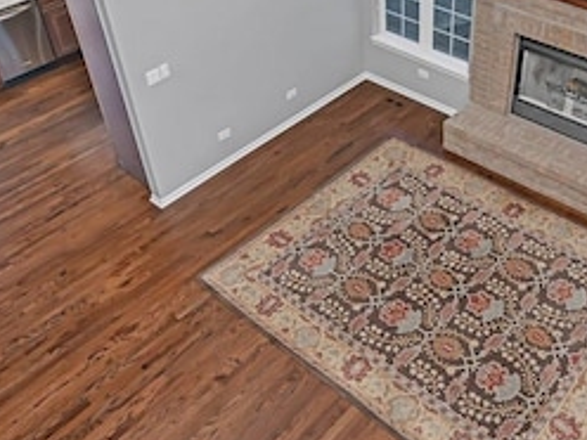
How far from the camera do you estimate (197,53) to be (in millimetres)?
5754

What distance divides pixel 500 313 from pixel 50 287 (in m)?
3.44

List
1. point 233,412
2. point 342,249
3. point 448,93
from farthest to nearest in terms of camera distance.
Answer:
1. point 448,93
2. point 342,249
3. point 233,412

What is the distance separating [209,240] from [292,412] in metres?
1.80

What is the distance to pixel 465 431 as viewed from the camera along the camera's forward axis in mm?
4400

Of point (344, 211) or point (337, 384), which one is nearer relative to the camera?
point (337, 384)

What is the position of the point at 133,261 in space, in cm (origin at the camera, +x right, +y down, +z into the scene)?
(-123, 30, 584)

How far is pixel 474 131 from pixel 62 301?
143 inches

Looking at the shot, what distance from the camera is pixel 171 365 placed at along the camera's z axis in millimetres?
5065

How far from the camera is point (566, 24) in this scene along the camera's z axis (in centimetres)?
509

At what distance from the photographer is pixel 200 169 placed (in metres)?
6.42

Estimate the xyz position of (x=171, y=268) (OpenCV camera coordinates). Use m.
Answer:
(-0.92, 0.36, 5.75)

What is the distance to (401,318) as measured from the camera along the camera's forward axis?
509 cm

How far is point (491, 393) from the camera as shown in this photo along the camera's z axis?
4.56m

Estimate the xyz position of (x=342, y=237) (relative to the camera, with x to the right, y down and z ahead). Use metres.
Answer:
(0.43, 0.13, 5.74)

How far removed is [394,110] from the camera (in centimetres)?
696

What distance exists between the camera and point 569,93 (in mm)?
5573

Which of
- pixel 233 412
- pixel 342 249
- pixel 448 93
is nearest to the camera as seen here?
pixel 233 412

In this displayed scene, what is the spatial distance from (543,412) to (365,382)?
1188 mm

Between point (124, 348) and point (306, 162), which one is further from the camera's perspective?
point (306, 162)

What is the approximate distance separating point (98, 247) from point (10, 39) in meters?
3.19

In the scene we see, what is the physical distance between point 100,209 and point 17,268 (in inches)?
31.9

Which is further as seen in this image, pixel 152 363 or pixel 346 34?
pixel 346 34
